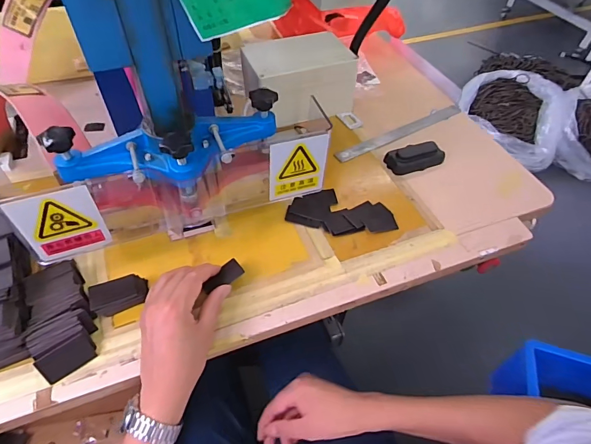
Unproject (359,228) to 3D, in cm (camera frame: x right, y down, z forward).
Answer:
(9.9, 0.9, 58.8)

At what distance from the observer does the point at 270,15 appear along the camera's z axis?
0.32 meters

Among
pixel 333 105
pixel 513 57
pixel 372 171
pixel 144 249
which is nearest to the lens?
pixel 144 249

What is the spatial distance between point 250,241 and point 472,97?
1.96 metres

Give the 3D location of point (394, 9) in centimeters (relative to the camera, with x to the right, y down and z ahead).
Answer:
(22.8, -48.9, 88.0)

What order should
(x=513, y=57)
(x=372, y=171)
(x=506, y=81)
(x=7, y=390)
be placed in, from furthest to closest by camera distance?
(x=513, y=57) → (x=506, y=81) → (x=372, y=171) → (x=7, y=390)

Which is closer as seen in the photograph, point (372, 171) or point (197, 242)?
point (197, 242)

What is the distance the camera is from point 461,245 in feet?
1.92

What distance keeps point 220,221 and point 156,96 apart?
0.729 ft

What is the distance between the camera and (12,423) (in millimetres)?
417

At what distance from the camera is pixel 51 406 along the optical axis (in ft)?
1.39

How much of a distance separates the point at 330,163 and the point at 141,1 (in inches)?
16.38

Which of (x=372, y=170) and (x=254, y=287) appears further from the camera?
(x=372, y=170)

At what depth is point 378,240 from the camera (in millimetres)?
585

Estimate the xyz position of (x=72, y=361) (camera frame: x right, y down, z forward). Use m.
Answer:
(-0.258, 0.161, 0.441)

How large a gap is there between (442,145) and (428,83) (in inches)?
9.73

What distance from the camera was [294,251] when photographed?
55.8 cm

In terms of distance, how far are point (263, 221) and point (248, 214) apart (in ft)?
0.10

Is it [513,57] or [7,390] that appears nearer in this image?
[7,390]

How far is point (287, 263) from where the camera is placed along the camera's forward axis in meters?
0.55

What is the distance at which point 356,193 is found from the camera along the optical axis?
648 millimetres

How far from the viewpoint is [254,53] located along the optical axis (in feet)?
1.89

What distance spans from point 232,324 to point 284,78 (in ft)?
1.14
